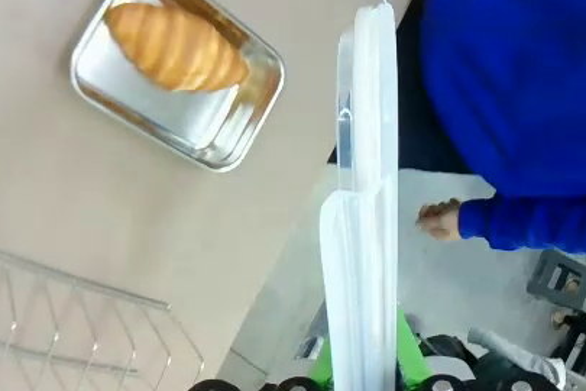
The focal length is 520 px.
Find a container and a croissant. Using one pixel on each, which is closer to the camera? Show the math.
Container: at (210, 129), depth ≈ 51.5 cm
Croissant: at (171, 44), depth ≈ 42.5 cm
Compare the depths: 42.5 < 51.5
Closer: croissant
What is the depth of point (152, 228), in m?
0.50
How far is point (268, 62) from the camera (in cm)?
49.0
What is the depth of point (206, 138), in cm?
51.4
